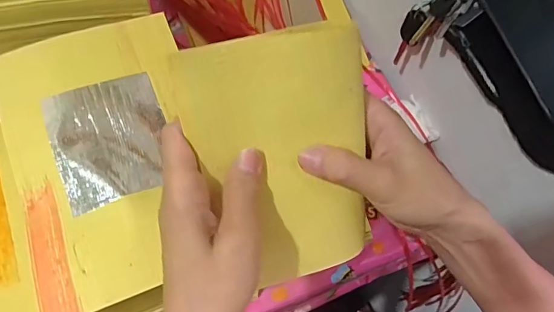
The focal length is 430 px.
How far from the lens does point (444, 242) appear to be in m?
0.30

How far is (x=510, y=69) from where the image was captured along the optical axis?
0.46 m

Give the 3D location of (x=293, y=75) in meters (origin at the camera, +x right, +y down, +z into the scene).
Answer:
(0.009, -0.045, 0.243)

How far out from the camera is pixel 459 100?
1.657 ft

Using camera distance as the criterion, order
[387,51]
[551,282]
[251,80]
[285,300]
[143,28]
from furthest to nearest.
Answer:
[387,51] > [285,300] > [143,28] > [551,282] > [251,80]

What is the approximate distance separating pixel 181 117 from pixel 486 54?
389 millimetres

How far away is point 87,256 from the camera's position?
308mm

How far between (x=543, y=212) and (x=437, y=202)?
232 millimetres

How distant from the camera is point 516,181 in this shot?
44.8cm

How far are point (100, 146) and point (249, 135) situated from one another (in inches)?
5.90

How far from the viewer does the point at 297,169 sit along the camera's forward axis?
0.27 metres

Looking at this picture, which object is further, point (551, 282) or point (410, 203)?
point (551, 282)

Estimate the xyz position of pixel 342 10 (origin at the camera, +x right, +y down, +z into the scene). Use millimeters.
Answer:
(99, -219, 652)

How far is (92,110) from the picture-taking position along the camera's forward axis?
13.84 inches

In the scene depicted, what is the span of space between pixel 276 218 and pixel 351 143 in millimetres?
69

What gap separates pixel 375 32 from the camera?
0.63 metres

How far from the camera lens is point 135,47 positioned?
385mm

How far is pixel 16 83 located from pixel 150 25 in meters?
0.12

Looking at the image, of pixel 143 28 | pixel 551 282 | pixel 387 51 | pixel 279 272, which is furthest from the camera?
pixel 387 51

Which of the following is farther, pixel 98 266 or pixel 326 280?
pixel 326 280

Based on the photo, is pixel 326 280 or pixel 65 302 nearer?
pixel 65 302

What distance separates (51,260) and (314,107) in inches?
8.48

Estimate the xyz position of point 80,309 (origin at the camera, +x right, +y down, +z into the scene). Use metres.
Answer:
(-0.133, 0.104, 0.293)
